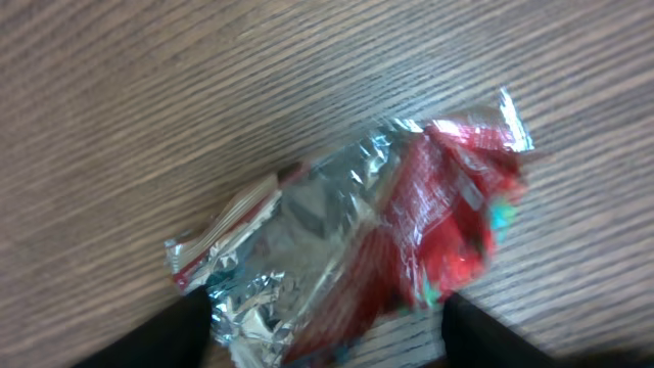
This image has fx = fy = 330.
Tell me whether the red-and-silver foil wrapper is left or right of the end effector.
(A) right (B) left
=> A
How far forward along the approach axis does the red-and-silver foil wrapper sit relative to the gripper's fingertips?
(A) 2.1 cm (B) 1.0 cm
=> A
